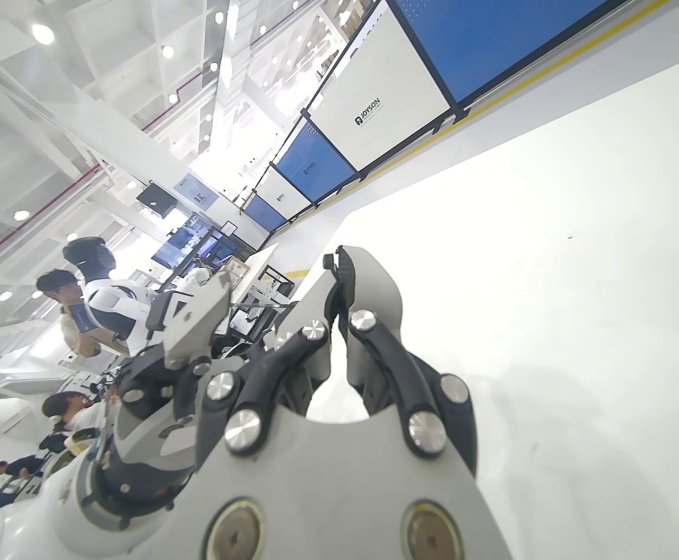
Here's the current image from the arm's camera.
What's the distance from my viewpoint to the spot at pixel (235, 26) (feet)?
Answer:
approximately 12.8 ft
I'd like to know which is nearer the camera: the spot at pixel (564, 348) or the spot at pixel (608, 73).
Answer:
the spot at pixel (564, 348)
Please tell me whether the spot at pixel (254, 272) or the spot at pixel (476, 165) is farther from the camera.
Answer:
the spot at pixel (254, 272)
how far away is the spot at pixel (254, 272) from the spot at pixel (450, 50)
Report lengths in feet.
Answer:
approximately 7.0 ft
